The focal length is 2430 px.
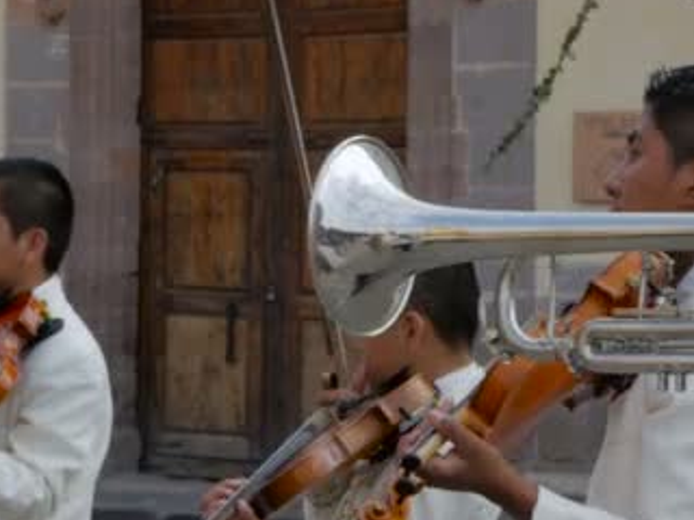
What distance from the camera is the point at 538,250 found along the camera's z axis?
2.27 metres

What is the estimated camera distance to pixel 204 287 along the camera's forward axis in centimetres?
1297

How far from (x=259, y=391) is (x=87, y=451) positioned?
798 centimetres

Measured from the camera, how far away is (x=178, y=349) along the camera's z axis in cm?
1311

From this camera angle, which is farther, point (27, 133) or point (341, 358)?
point (27, 133)

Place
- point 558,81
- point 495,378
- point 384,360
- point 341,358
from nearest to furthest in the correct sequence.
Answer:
point 495,378, point 384,360, point 341,358, point 558,81

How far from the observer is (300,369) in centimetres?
1264

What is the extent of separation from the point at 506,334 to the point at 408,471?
639 mm

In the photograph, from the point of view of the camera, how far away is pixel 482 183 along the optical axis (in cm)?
1178

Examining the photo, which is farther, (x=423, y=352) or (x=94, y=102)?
(x=94, y=102)

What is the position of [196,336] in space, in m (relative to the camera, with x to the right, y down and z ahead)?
(-0.81, 0.41, 13.02)

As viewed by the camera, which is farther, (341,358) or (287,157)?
(287,157)

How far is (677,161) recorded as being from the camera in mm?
3438

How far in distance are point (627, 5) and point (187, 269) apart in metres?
3.03

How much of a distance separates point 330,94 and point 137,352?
186cm

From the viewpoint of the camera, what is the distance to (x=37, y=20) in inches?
515

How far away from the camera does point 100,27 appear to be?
1291 cm

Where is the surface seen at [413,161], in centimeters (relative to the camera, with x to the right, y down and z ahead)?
(33, -49, 1201)

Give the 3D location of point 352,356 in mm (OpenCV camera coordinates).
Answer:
(14, 251, 6327)

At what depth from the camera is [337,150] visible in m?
2.80

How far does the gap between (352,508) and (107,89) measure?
9306 mm

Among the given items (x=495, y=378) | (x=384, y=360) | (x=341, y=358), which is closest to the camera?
(x=495, y=378)

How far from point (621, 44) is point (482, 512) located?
763 centimetres
